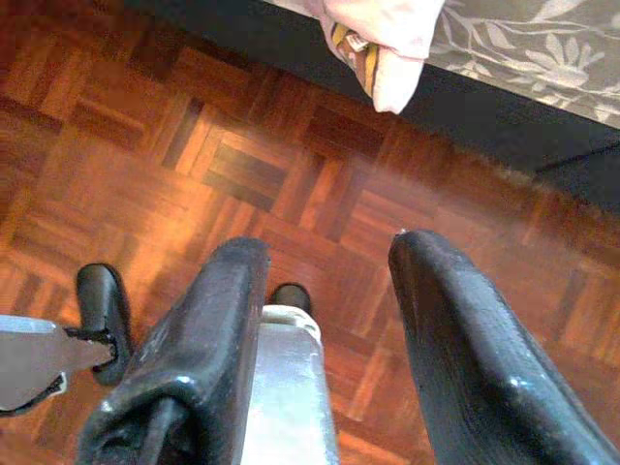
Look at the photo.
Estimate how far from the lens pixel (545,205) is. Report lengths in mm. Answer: 665
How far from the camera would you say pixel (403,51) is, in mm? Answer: 281
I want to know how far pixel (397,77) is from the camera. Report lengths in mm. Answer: 299
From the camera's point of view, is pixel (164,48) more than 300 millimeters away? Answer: yes
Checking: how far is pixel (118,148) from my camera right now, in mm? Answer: 669
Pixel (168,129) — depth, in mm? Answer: 669
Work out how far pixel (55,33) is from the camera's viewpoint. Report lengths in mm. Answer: 674
